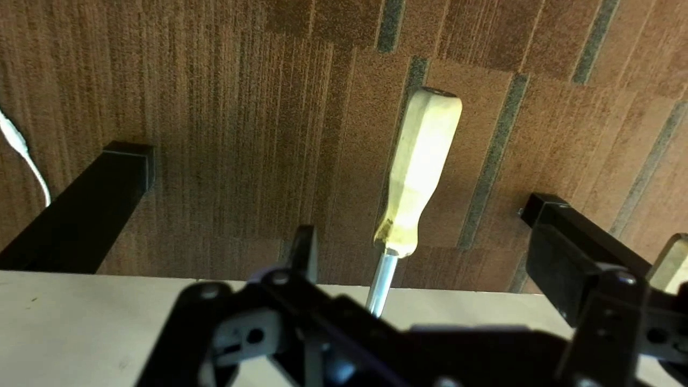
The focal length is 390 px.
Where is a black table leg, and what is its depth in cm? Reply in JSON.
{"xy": [81, 215], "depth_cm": 73.3}
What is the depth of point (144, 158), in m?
0.993
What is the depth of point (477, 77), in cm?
113.4
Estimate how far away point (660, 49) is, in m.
1.203
